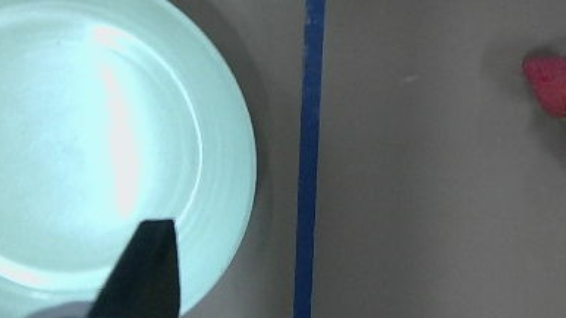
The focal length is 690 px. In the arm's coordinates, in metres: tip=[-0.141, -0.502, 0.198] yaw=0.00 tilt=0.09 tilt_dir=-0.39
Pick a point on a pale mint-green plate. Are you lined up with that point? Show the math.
Pale mint-green plate: pixel (43, 107)
Going straight down, the gripper lands at: (332, 53)
Gap right in the image ≈ -0.143 m
Gap up in the image ≈ -0.020 m
Image right, in the arm's axes = (cos(yaw), sin(yaw)) = (cos(0.00), sin(0.00)) = (1.000, 0.000)
Image up, in the arm's axes = (-sin(yaw), cos(yaw)) = (0.000, 1.000)
Move = gap right × image right + gap up × image up = -0.143 × (1.000, 0.000) + (-0.020) × (0.000, 1.000) = (-0.143, -0.020) m
Goal = tip + move = (-0.141, -0.502) + (-0.143, -0.020) = (-0.284, -0.522) m
Length of the move = √((-0.143)² + (-0.020)²) = 0.144 m
Lined up (within 0.02 m)? 0.144 ≥ 0.02, so no
